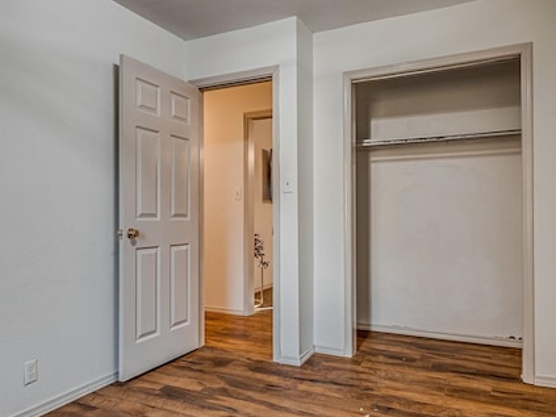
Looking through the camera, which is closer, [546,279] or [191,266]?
[546,279]

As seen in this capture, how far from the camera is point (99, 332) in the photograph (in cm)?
254

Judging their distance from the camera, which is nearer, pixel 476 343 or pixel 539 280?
pixel 539 280

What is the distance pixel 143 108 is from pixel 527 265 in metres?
2.72

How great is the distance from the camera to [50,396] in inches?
87.9

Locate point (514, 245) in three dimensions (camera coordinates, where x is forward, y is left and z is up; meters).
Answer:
(2.97, -1.94, -0.30)

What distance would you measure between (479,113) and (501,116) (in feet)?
0.57

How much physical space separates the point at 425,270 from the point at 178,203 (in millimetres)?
2157

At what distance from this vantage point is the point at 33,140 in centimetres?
224

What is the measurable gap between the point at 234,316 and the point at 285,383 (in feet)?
5.97

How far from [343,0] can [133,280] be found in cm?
231

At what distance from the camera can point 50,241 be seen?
2.29 m

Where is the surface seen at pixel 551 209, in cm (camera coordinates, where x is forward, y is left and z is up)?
(224, -170, -1)

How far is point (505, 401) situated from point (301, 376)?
4.07ft

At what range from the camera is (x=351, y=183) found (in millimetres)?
2909

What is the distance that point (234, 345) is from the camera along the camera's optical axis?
3.23 metres

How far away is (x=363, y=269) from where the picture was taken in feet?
11.7

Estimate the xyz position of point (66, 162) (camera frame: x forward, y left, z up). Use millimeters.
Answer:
(2396, 1212, 256)

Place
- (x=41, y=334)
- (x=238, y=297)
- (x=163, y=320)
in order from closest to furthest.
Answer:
(x=41, y=334)
(x=163, y=320)
(x=238, y=297)

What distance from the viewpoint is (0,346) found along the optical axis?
6.67ft

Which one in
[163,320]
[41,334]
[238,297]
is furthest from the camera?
[238,297]

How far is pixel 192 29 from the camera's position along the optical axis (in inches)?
123
